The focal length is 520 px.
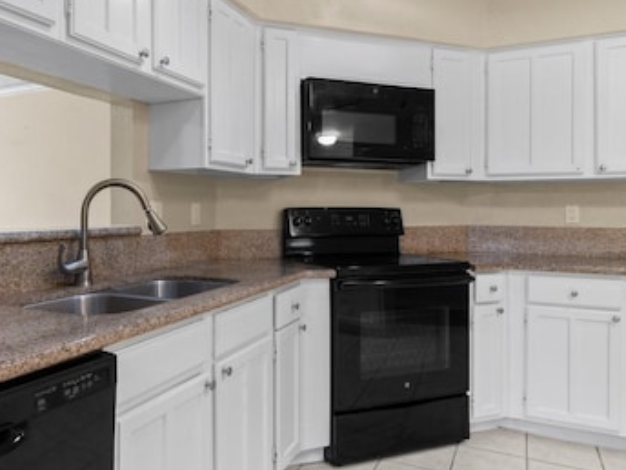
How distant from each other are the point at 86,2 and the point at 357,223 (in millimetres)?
1976

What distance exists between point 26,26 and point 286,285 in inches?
53.7

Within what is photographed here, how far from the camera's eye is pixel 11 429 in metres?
0.94

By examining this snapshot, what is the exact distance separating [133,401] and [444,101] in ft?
8.27

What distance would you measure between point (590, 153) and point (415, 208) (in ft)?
3.29

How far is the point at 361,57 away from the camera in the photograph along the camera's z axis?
116 inches

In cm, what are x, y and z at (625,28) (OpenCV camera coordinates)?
(167, -112, 293)

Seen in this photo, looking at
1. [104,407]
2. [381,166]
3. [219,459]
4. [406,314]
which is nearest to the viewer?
[104,407]

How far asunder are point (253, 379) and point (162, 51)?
4.25 feet

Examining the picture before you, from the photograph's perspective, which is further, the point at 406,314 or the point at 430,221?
the point at 430,221

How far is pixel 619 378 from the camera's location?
8.92 ft

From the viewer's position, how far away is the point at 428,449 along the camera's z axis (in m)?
2.69

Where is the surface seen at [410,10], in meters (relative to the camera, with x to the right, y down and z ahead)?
(0.55, -1.30, 3.03)

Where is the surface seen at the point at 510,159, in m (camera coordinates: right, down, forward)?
(1.15, -0.45, 3.17)

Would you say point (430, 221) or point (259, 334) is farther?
point (430, 221)

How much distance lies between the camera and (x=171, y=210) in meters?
2.62

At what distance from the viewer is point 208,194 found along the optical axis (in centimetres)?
294

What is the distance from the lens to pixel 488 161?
126 inches

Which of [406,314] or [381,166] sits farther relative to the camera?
[381,166]

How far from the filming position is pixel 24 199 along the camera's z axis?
2.72 metres

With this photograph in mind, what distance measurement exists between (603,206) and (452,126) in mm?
1025

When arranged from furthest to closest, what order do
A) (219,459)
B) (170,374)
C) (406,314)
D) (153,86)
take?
(406,314), (153,86), (219,459), (170,374)

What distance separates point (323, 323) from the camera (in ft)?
8.00
